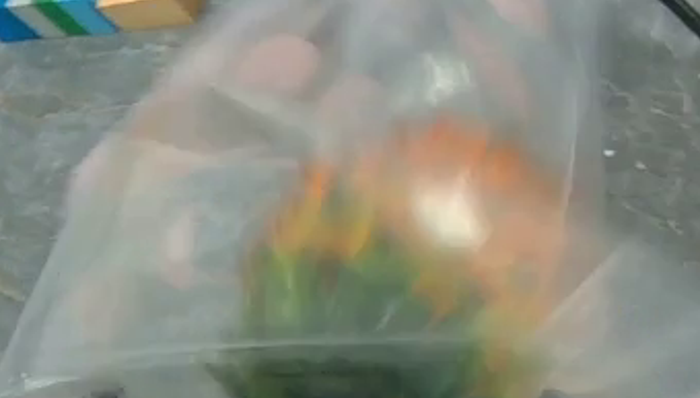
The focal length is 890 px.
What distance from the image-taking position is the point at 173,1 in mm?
474

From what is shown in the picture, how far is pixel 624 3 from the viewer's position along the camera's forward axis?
37.7 cm

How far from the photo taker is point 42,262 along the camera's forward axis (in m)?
0.457

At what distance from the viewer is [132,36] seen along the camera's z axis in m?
0.502

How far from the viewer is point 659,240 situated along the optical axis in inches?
12.78

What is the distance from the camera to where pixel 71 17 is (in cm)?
50.8

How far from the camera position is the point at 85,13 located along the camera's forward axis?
50.1 centimetres

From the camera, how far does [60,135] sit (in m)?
0.493
